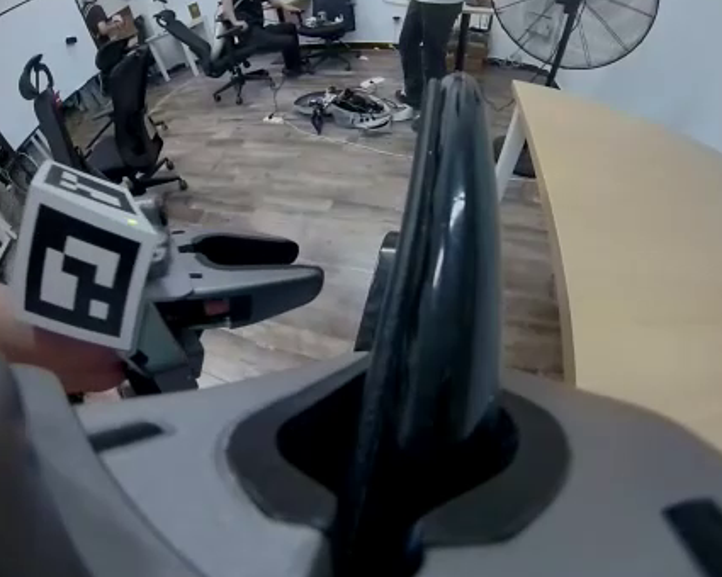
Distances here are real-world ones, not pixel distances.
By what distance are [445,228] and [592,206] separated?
1.498 feet

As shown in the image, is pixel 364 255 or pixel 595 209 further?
pixel 364 255

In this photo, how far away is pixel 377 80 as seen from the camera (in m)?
1.904

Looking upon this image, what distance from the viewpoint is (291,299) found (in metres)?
0.190

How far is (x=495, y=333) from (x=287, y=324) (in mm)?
1134

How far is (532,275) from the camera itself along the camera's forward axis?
1.054m

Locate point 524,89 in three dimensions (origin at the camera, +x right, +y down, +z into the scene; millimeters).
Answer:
(447, -545, 481)

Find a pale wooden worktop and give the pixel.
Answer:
[643, 255]

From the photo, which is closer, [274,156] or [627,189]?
[627,189]

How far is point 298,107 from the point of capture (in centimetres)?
171.8

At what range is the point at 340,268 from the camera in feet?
3.949

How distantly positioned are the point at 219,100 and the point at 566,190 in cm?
318.6

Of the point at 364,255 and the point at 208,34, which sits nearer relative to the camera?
the point at 364,255

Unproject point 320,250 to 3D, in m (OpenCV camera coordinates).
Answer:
(-0.202, -0.183, 1.257)

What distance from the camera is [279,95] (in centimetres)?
201.5

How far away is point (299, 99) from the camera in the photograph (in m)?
1.771

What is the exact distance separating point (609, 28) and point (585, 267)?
4.120ft

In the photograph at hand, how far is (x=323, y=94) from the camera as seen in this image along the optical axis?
1.740m
